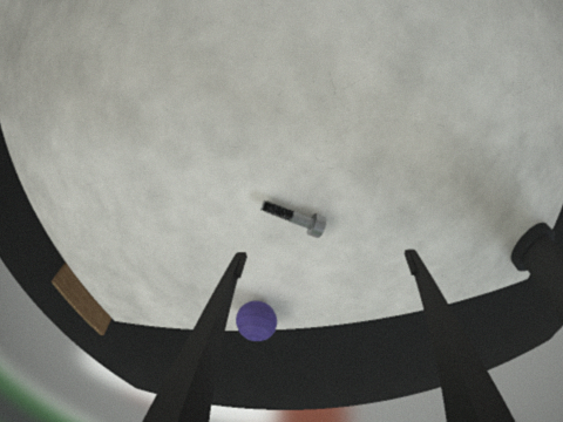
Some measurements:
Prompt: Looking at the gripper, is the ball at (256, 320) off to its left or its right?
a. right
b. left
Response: b. left

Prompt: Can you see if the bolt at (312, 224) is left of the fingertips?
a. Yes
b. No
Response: a. Yes

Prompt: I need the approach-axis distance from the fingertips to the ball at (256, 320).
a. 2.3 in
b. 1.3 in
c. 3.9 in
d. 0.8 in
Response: a. 2.3 in

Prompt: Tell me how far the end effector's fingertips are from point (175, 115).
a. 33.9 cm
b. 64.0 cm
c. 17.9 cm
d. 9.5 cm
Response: c. 17.9 cm

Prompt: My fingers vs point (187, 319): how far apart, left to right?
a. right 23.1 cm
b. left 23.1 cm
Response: b. left 23.1 cm

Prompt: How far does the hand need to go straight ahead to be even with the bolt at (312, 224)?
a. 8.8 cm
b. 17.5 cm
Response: a. 8.8 cm

